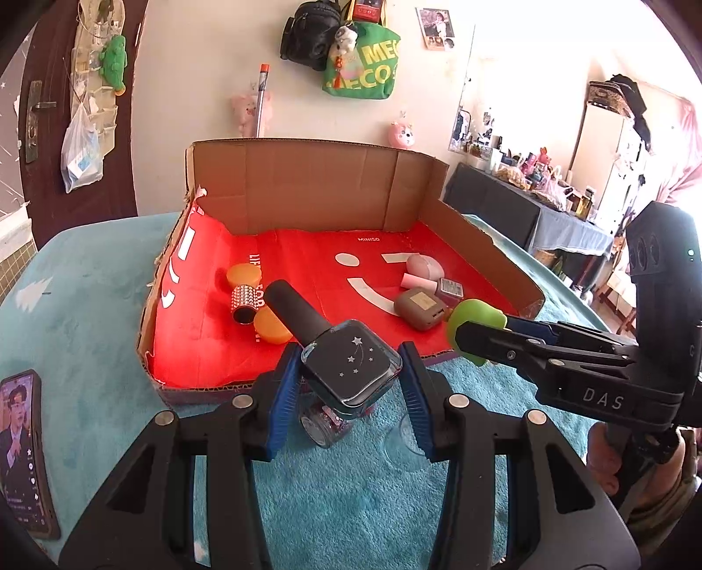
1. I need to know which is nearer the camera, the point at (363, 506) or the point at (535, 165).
The point at (363, 506).
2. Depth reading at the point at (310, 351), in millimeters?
Approximately 108 millimeters.
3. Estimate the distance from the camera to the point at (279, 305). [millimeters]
Approximately 131 millimeters.
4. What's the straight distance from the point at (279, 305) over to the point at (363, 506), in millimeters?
Approximately 136 millimeters.
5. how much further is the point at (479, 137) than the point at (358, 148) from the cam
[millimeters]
Approximately 1012 millimeters.
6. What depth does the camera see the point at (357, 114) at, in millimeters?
Approximately 1163 millimeters.
